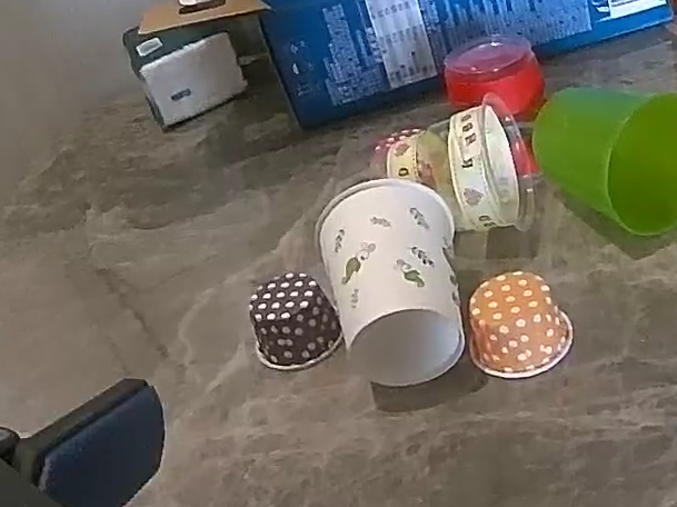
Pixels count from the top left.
- Which side of the frame, right or left, is free of the green cup @ (631, 157)?
- Left
- A person faces the camera. To push the green cup @ (631, 157) toward the white paper cup @ (384, 231), which way should they slide it, their left or right?
- Right
